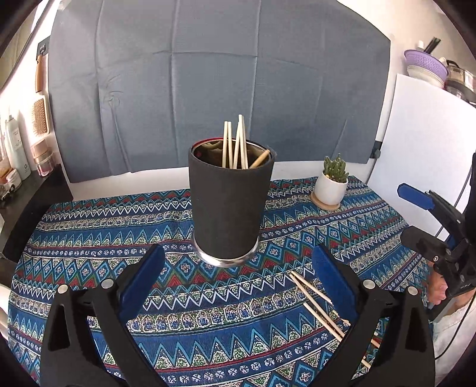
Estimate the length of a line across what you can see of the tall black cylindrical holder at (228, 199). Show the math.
Physical size: about 9.5 cm
Edge pixels: (191, 197), (262, 211)
Apparent size = sqrt((262 - 191)^2 + (211 - 197)^2) = 72 px
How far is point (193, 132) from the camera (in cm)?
44.4
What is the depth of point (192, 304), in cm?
21.1
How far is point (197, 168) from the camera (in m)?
0.194
